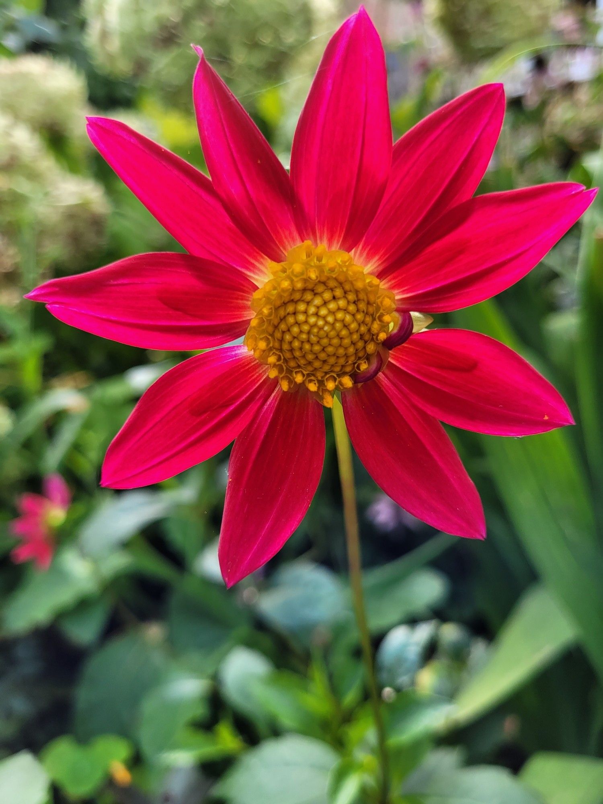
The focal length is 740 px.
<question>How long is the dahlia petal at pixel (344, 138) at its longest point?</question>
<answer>3.6 cm</answer>
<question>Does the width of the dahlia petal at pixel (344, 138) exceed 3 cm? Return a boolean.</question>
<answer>false</answer>
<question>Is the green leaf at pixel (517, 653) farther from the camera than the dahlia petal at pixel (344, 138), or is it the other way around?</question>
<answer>the green leaf</answer>
